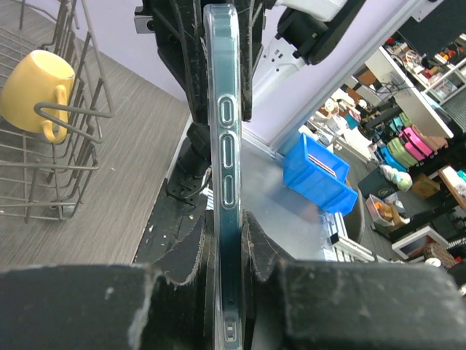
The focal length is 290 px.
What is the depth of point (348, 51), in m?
0.768
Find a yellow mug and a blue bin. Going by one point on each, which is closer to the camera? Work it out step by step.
Yellow mug: at (33, 91), depth ≈ 39.2 cm
Blue bin: at (320, 175), depth ≈ 81.6 cm
Depths: 39.2 < 81.6
Closer: yellow mug
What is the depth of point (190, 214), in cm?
57.7
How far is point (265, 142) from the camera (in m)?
0.950
